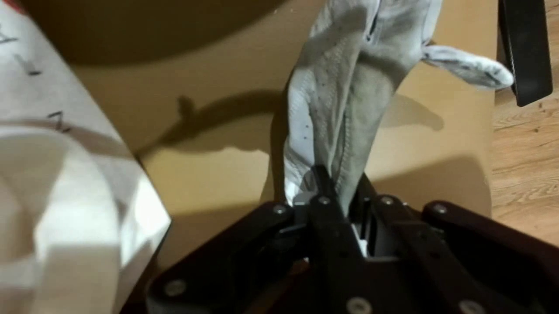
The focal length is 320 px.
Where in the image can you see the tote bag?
(83, 100)

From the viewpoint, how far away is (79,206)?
4.53 inches

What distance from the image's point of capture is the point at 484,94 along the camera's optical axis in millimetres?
242

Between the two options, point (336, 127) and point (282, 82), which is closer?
point (336, 127)

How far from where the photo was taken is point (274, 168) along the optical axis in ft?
0.733

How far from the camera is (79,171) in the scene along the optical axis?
11.4cm

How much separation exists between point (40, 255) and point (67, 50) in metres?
0.123

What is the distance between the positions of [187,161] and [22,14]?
0.363ft

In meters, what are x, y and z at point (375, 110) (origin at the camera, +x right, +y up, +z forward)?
(0.041, 0.021, 0.140)

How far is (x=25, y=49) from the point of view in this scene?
0.393ft

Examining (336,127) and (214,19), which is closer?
(336,127)

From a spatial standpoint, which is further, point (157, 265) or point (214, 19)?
point (157, 265)

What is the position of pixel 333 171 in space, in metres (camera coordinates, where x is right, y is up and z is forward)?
(0.025, -0.007, 0.153)

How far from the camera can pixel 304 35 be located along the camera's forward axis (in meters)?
0.201

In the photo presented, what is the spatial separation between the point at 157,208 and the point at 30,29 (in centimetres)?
12.0

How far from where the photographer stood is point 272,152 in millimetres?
220

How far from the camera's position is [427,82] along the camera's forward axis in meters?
0.229

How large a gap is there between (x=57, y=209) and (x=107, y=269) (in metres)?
0.028
